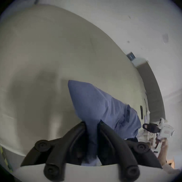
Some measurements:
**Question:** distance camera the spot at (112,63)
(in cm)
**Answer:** 39.9 cm

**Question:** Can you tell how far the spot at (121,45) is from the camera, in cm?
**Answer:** 88.9 cm

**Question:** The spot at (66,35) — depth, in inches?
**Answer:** 9.1 in

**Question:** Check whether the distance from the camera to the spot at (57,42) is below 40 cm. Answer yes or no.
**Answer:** Yes

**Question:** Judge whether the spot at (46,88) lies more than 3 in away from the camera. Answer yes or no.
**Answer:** Yes

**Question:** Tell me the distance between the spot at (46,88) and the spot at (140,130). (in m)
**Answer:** 0.719 m

